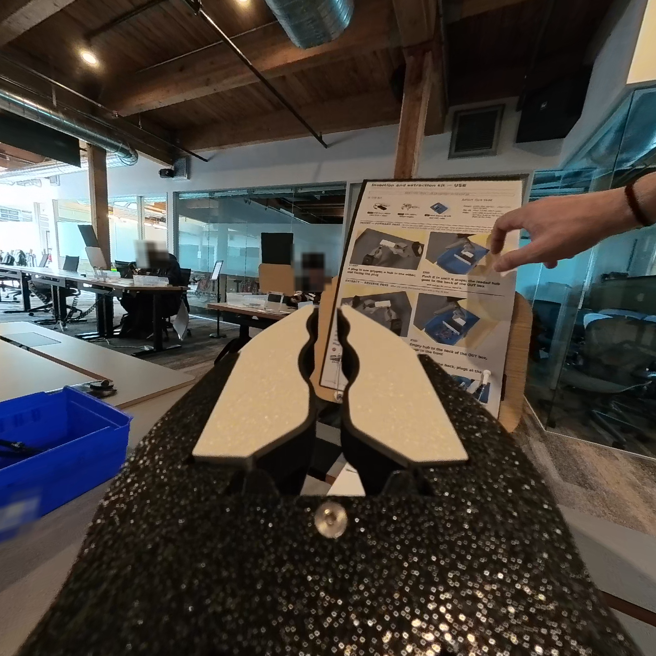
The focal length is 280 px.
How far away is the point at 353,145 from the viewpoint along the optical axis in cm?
383.6

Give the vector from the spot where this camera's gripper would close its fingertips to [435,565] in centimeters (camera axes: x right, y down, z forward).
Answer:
(1.7, 4.8, -10.0)

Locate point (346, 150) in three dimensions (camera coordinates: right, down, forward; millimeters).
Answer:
(263, -2502, 3887)

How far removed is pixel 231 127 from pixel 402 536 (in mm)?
5822

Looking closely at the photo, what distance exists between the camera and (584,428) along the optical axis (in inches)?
91.08

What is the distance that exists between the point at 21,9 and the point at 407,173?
11.902 ft

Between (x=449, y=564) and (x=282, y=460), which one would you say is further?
(x=282, y=460)

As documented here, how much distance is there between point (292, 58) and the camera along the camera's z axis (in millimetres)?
2684

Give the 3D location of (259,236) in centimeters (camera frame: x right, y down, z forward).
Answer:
(-122.0, -162.0, 487.9)

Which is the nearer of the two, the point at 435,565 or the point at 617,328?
the point at 435,565

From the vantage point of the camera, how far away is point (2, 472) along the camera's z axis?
1.079 feet

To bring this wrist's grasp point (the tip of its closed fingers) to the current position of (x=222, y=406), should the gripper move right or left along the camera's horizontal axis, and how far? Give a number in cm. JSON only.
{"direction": "left", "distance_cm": 2.9}

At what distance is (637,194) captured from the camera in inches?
10.67

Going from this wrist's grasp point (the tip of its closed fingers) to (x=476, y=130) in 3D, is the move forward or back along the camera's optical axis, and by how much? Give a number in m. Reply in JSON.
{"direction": "forward", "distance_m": 3.036}

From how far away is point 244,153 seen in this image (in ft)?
15.176

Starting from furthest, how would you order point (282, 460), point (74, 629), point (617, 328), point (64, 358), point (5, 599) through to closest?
point (617, 328) → point (64, 358) → point (5, 599) → point (282, 460) → point (74, 629)

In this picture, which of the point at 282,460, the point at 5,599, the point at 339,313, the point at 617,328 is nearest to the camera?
the point at 282,460

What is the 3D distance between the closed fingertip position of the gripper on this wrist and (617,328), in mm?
3471

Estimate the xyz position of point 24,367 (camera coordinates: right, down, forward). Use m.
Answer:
(-0.922, 0.121, 0.835)

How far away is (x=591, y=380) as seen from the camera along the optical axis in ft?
7.339

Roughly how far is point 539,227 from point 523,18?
144.97 inches

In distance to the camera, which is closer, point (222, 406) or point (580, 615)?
point (580, 615)

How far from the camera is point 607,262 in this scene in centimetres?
297.8

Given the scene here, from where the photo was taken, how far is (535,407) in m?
2.609

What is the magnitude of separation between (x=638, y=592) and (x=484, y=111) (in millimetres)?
4170

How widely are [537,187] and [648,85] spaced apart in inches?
56.01

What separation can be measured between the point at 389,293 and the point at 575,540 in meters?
0.482
